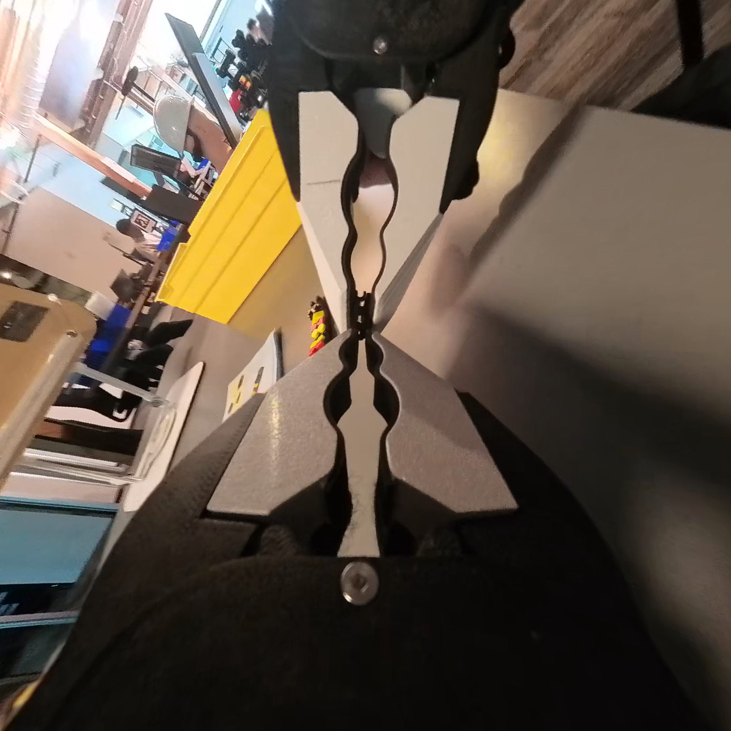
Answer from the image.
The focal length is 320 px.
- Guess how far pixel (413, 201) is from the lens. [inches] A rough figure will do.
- Maybe 5 in.
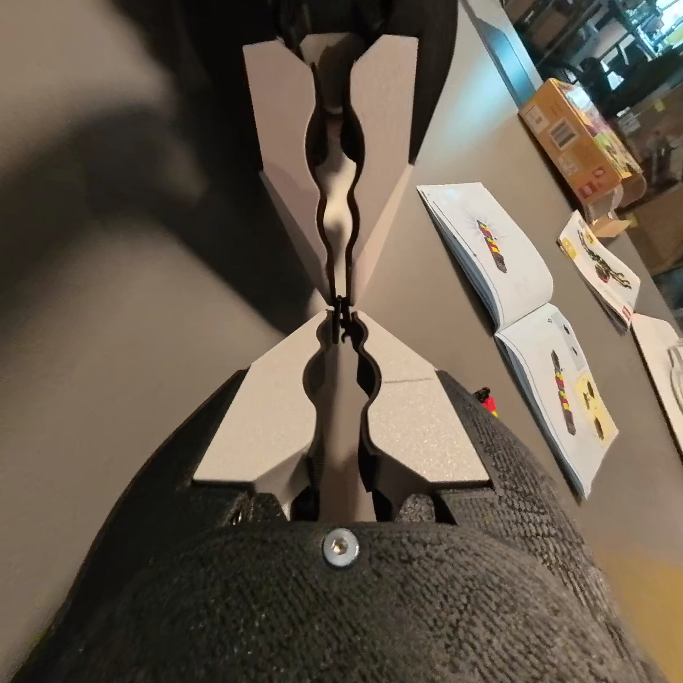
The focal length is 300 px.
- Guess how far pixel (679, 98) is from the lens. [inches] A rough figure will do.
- Maybe 99 in.
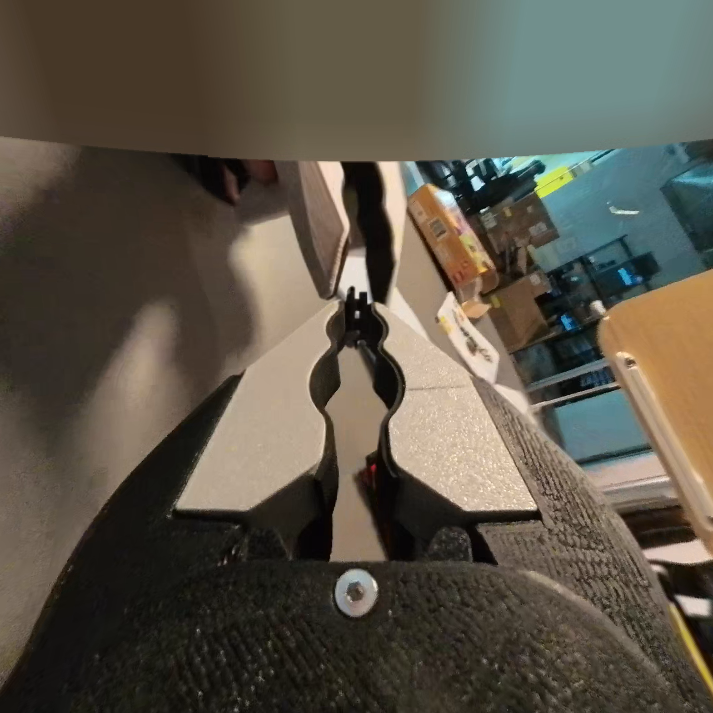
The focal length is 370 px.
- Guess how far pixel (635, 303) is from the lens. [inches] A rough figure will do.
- Maybe 19 in.
